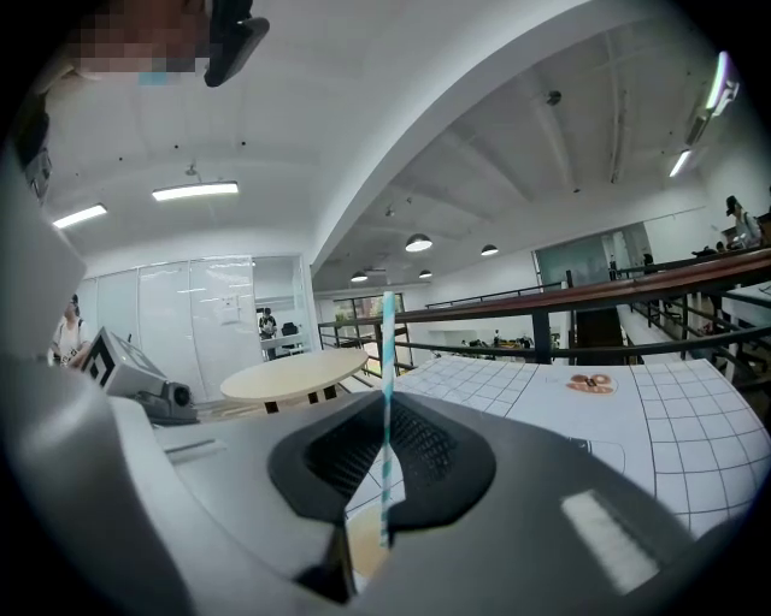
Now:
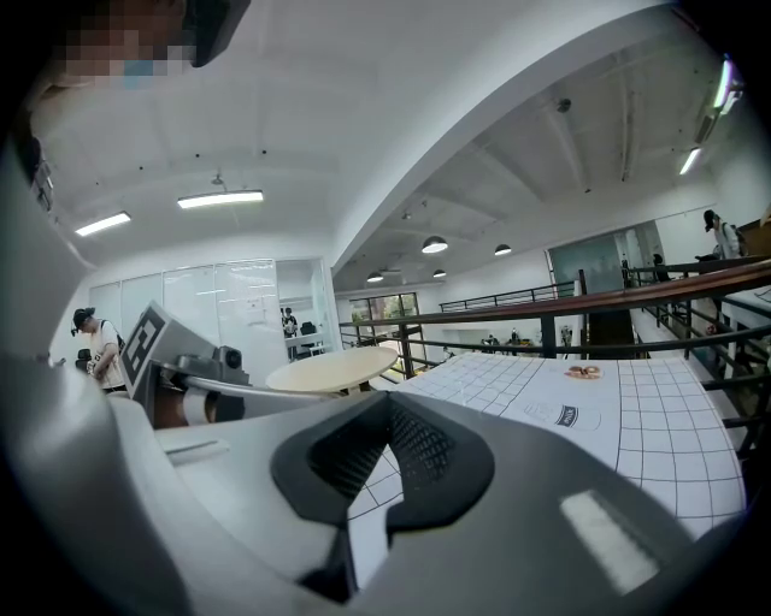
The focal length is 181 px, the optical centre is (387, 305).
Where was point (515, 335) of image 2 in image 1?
[497, 338]
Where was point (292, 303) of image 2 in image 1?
[272, 303]
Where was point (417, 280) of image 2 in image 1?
[402, 281]
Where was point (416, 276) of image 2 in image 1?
[401, 276]
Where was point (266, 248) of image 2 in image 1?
[244, 244]
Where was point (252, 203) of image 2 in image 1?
[227, 196]
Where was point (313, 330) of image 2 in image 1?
[295, 331]
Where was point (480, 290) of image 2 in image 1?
[466, 291]
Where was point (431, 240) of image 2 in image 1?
[415, 237]
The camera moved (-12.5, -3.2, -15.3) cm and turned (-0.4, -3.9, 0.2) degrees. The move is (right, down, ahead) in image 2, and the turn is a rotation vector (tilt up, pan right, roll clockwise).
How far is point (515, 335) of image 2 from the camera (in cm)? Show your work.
In image 1: (497, 338)
Lens distortion: too large to triangulate
Depth ~ 551.3 cm
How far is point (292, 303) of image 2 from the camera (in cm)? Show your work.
In image 1: (272, 303)
Lens distortion: too large to triangulate
Depth ~ 532.8 cm
